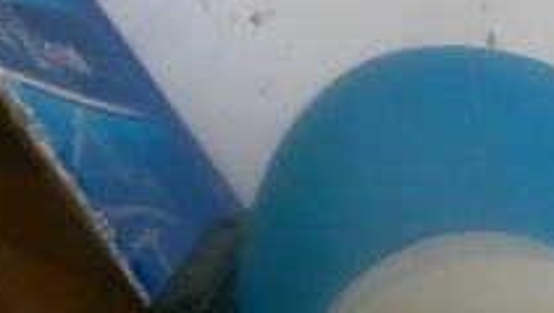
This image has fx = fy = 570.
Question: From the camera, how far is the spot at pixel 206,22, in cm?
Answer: 37.0

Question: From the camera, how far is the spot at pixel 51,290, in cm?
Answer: 31.8

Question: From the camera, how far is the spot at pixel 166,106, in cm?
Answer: 36.5

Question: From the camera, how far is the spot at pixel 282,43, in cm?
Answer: 36.3

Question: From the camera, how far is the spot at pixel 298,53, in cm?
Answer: 36.1

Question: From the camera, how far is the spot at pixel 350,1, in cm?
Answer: 35.5

